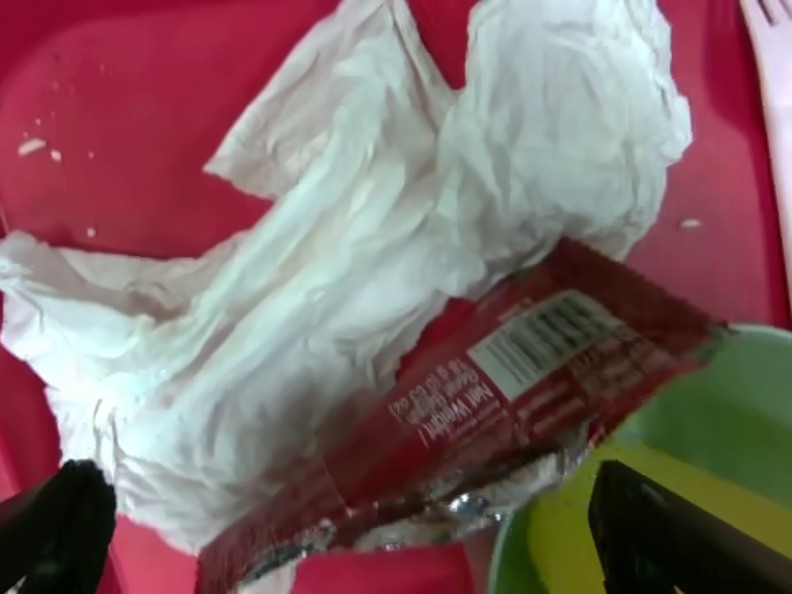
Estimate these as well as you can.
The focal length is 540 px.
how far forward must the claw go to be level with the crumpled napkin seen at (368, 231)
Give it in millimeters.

For the fingertips to be even with the crumpled napkin seen at (368, 231), the arm must advance 53 millimeters.

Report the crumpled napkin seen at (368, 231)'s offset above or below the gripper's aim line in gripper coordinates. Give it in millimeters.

For the arm to point straight at the crumpled napkin seen at (368, 231), its up/down shift in the gripper's frame is 29 millimeters up.

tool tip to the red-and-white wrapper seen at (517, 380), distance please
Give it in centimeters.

The gap from the gripper tips to the red-and-white wrapper seen at (517, 380) is around 4.5 centimeters.

